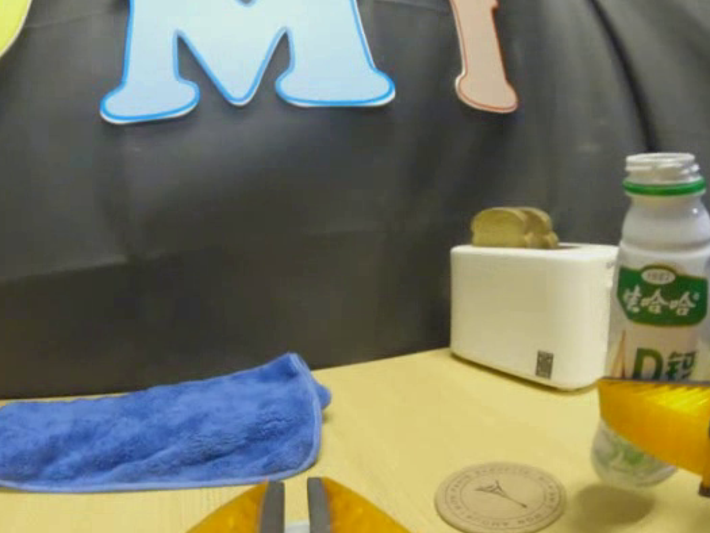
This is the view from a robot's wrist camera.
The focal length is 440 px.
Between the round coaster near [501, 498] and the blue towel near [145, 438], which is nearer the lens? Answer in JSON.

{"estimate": "round coaster"}

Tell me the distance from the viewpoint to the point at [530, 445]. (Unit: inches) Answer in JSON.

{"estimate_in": 13}

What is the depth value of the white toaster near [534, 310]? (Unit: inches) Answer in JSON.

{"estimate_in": 18}

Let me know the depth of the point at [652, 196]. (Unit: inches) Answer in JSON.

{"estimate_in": 7}

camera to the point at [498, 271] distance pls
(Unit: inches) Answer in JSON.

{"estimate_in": 20}

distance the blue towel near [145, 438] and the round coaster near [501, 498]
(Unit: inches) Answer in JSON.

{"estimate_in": 11}

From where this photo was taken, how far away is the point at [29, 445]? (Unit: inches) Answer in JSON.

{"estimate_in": 10}

